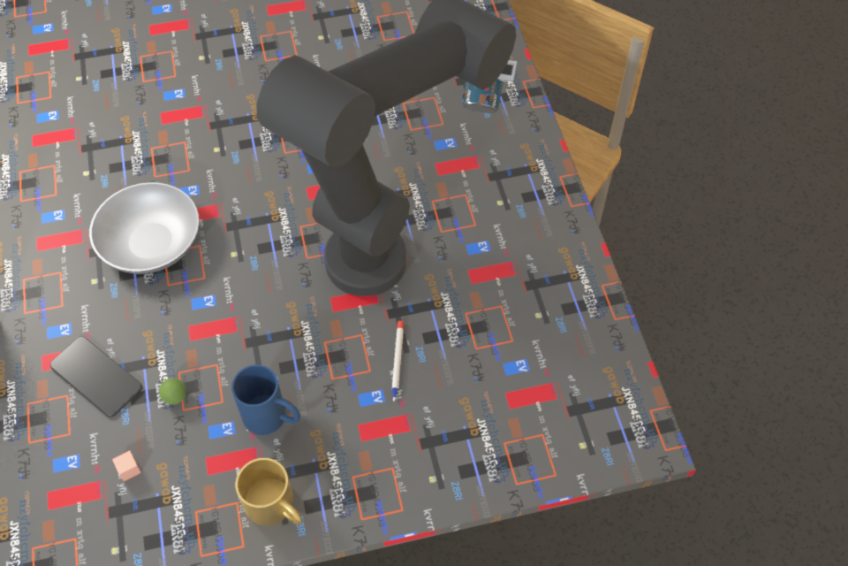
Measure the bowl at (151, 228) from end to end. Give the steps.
Physical size ≈ 18.3 cm
Endpoints: (90, 228), (197, 228)
Apparent size = 197 − 90 = 107 px
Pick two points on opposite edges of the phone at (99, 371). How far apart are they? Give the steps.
Physical size ≈ 7.3 cm
Endpoints: (81, 393), (111, 358)
Apparent size = √((111 − 81)² + (393 − 358)²) = 46 px
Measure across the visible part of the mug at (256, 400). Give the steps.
Physical size ≈ 6.8 cm
Endpoints: (238, 408), (280, 390)
Apparent size = √((280 − 238)² + (408 − 390)²) = 46 px
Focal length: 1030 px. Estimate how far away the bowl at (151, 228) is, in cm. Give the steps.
Distance from the camera = focal length × physical size / apparent size = 1030 × 18.3 / 107 = 176.2 cm
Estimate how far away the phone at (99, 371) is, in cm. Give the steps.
Distance from the camera = focal length × physical size / apparent size = 1030 × 7.3 / 46 = 163.5 cm
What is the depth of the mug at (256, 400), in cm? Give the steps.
Distance from the camera = focal length × physical size / apparent size = 1030 × 6.8 / 46 = 152.3 cm
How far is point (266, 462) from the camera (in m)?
1.529
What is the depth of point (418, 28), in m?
1.549
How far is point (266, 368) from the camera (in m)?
1.571
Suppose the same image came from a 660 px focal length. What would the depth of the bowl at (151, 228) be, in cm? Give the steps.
Distance from the camera = focal length × physical size / apparent size = 660 × 18.3 / 107 = 112.9 cm
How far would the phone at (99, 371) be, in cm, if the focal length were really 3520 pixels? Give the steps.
Distance from the camera = focal length × physical size / apparent size = 3520 × 7.3 / 46 = 558.6 cm
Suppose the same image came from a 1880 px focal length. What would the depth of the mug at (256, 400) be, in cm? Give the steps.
Distance from the camera = focal length × physical size / apparent size = 1880 × 6.8 / 46 = 277.9 cm
